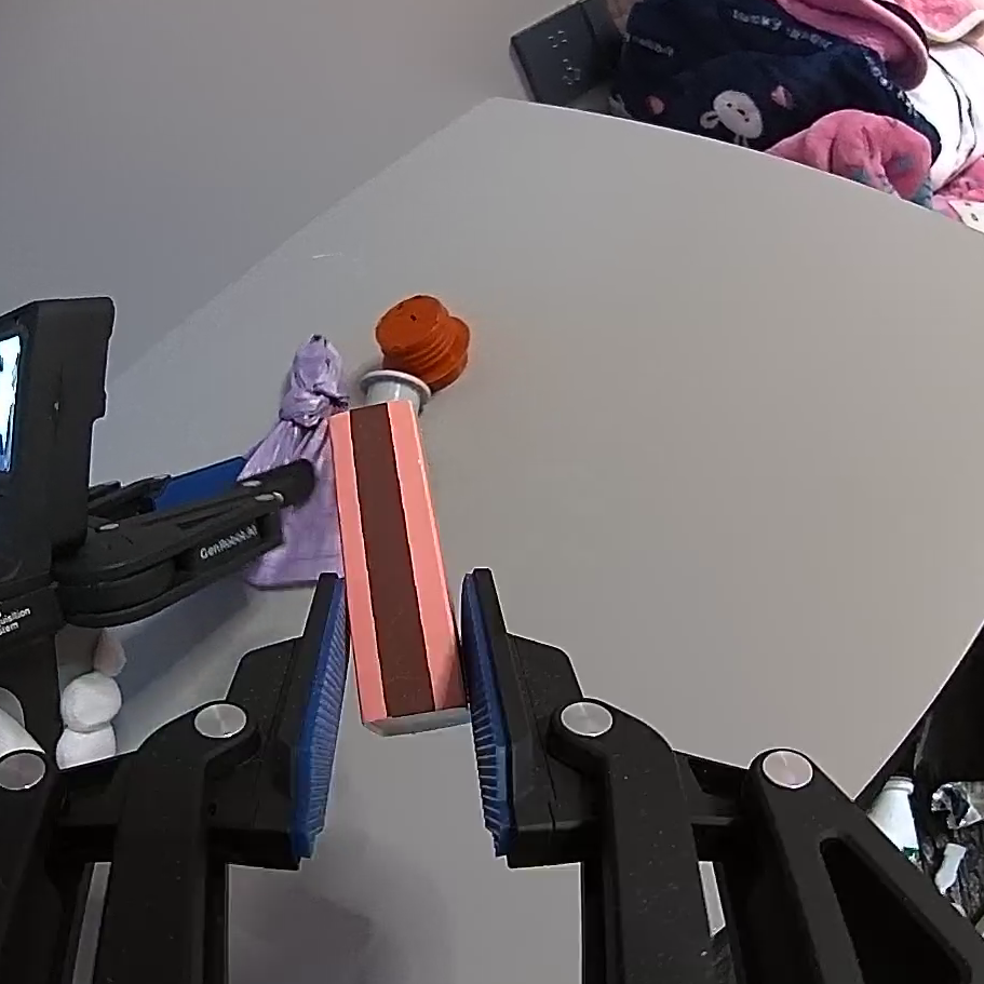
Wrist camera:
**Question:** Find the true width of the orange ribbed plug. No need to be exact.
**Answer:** In reality, the orange ribbed plug is 5 cm wide.

